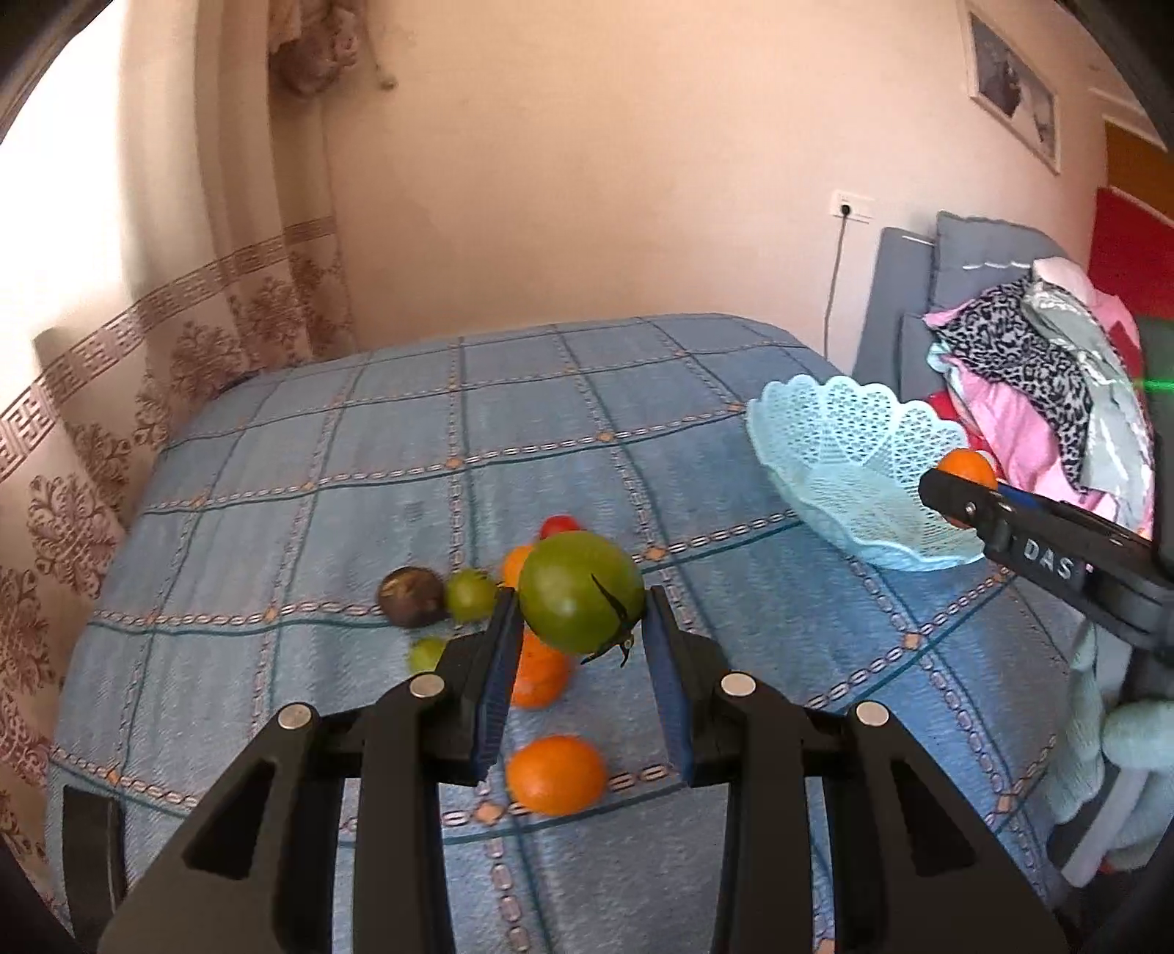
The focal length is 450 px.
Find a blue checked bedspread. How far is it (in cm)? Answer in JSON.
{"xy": [320, 478], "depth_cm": 32.9}
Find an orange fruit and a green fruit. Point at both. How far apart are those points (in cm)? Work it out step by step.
Orange fruit: at (560, 773), depth: about 15.4 cm
Green fruit: at (580, 591), depth: about 10.2 cm
Gap across the image: about 9.2 cm
Depth gap = 15.4 - 10.2 = 5.2 cm
Total distance = sqrt(gap across the image^2 + depth gap^2) = sqrt(9.2^2 + 5.2^2) = 10.6 cm
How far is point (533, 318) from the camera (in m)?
1.18
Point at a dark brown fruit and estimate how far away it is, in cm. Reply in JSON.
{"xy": [413, 591], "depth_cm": 23.2}
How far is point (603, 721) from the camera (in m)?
0.20
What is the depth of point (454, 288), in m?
1.08
